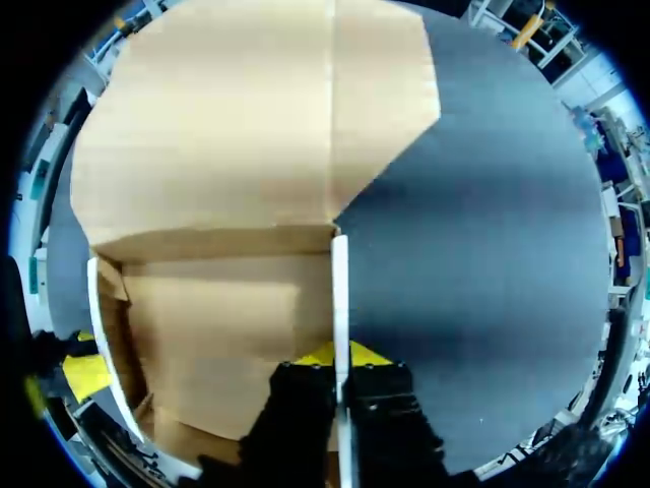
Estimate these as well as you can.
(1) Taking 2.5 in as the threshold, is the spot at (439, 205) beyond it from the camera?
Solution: yes
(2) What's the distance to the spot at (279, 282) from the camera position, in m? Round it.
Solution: 0.11 m
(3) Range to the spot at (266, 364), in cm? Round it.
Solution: 11 cm
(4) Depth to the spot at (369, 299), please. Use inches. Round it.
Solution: 4 in
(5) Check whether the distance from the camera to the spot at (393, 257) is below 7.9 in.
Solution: yes
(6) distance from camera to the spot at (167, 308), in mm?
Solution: 108 mm
